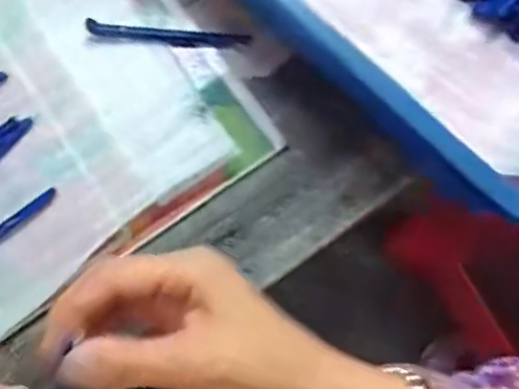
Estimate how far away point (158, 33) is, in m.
0.457
